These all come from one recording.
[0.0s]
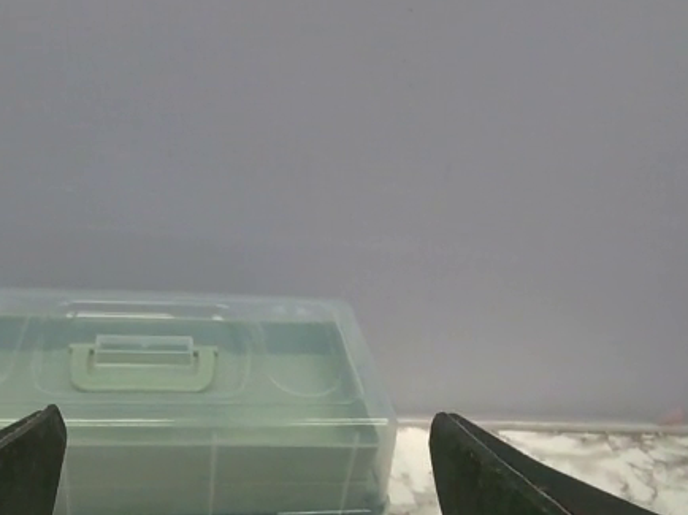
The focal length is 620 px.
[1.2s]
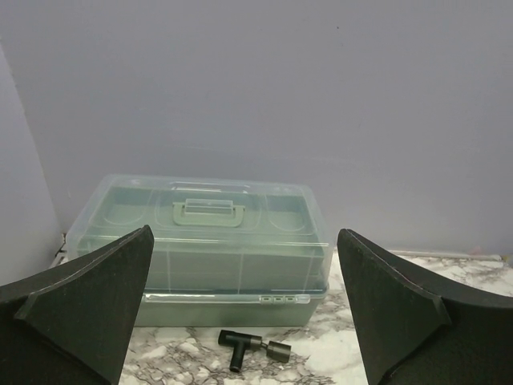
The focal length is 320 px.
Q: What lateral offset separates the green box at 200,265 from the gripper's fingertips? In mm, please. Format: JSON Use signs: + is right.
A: {"right_mm": -83}
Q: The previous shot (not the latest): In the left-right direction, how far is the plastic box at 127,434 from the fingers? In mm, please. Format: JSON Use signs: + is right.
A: {"right_mm": -101}
